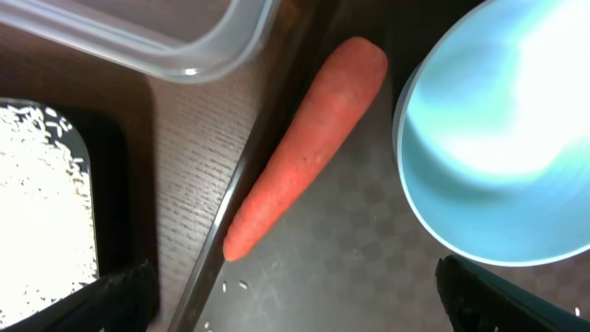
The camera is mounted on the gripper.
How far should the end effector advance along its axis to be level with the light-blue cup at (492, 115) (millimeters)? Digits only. 91
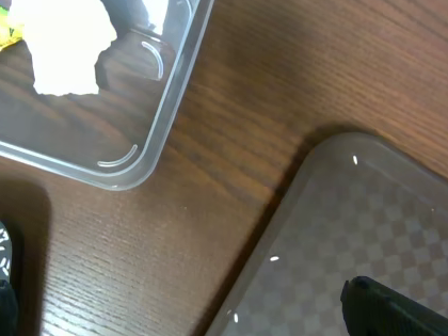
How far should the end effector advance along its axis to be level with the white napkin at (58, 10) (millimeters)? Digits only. 174
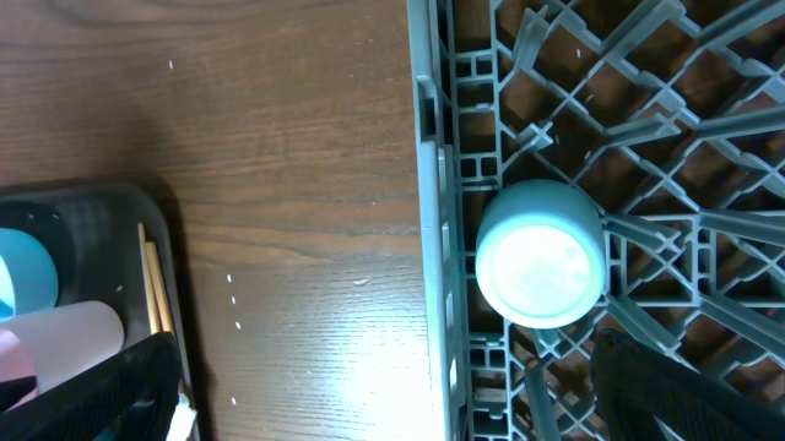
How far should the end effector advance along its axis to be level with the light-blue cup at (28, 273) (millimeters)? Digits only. 219
